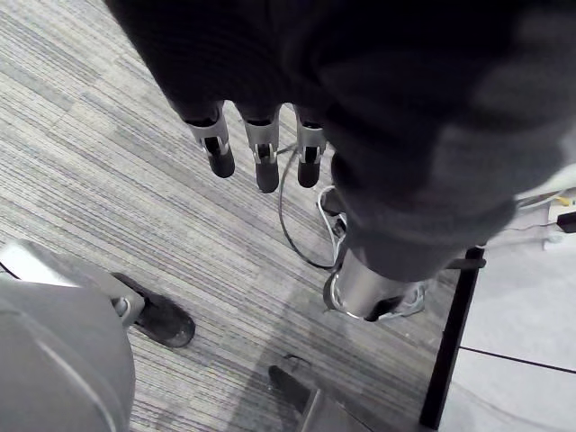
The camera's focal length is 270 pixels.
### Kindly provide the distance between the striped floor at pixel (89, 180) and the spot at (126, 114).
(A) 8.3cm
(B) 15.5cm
B

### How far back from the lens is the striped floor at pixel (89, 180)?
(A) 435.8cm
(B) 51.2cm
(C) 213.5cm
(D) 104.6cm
B

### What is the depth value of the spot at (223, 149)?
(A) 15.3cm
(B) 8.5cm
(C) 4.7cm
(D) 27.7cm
A

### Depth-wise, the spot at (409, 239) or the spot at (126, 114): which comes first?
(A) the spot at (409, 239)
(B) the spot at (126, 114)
A

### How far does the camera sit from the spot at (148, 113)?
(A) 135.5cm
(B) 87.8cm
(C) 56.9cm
C

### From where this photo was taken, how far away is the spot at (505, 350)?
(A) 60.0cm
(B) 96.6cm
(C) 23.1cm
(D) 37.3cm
A

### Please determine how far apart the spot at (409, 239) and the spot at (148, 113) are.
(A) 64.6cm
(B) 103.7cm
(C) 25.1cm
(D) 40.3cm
A

